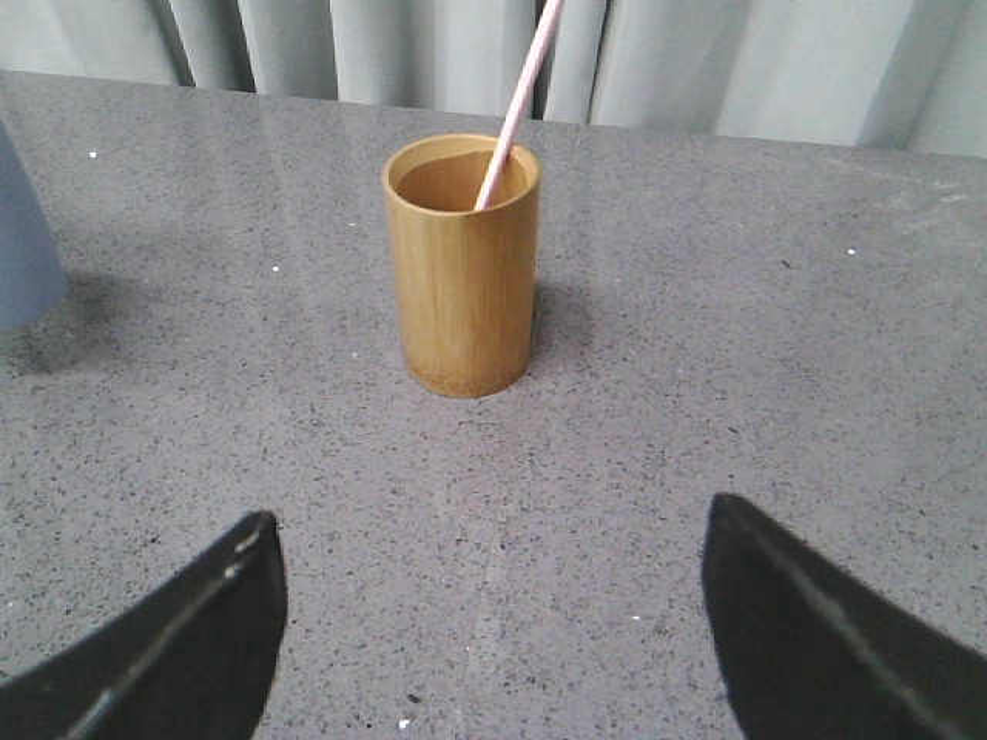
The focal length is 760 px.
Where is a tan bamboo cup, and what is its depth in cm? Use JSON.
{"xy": [464, 261], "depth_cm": 37.4}
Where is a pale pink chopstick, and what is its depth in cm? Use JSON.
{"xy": [495, 162], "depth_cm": 40.3}
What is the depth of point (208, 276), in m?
0.53
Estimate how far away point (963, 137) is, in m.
0.67
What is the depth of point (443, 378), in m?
0.44
